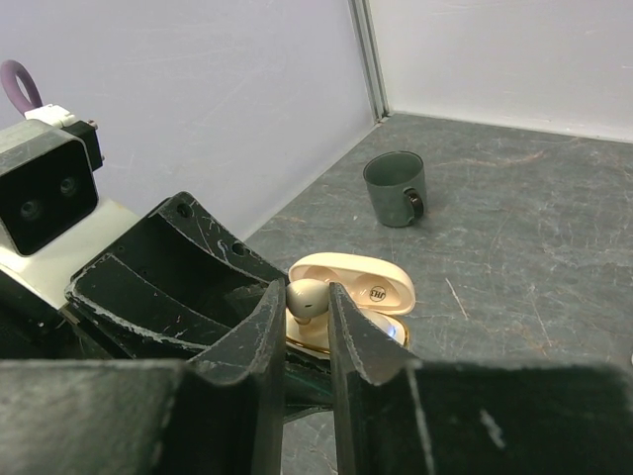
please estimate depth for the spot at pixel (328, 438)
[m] Roughly 0.410 metres from the viewpoint.
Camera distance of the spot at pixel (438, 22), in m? It's about 0.717 metres away.
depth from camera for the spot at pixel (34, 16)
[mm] It's roughly 467 millimetres from the lens.
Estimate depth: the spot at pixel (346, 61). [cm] Estimated at 83.2 centimetres.
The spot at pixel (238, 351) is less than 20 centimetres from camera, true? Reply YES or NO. YES
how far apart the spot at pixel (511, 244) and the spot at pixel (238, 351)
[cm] approx 52.2 centimetres
